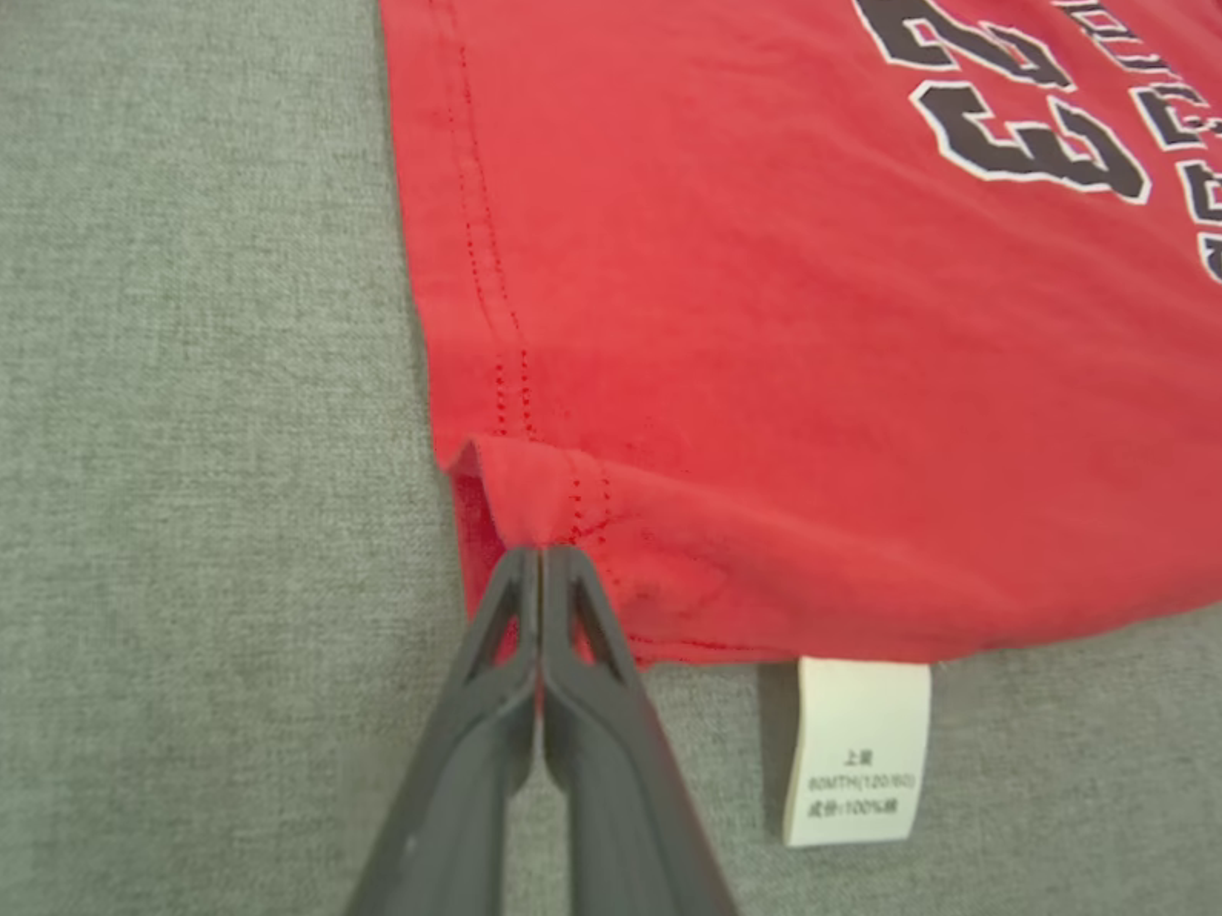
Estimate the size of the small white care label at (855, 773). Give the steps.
Physical size ≈ 3.0 cm
Opposite edges: (849, 844), (866, 663)
Size in the image = √((866 − 849)² + (844 − 663)²) = 182 px
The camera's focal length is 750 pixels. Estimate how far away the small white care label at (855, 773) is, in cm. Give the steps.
Depth = focal length × physical size / size in the image = 750 × 3.0 / 182 = 12.4 cm
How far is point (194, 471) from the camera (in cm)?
11.8
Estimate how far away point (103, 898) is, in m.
0.099
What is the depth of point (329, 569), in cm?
11.7
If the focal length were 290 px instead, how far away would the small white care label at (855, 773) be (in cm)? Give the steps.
Depth = focal length × physical size / size in the image = 290 × 3.0 / 182 = 4.8 cm
